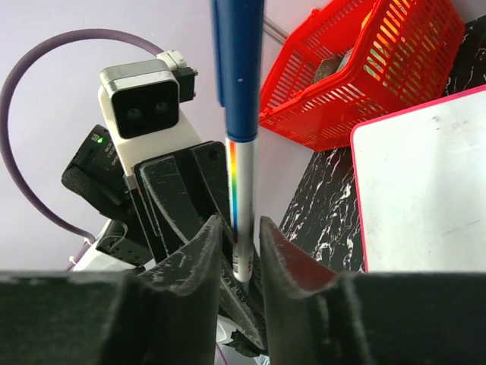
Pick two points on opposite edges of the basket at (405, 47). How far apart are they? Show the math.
True size ≈ 45.7 cm
Edge pixels: (269, 75), (448, 75)
Size in the image = 448 - 269 = 179 px
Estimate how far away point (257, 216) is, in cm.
92.9
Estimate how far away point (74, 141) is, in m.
0.73
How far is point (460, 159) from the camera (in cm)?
33.3
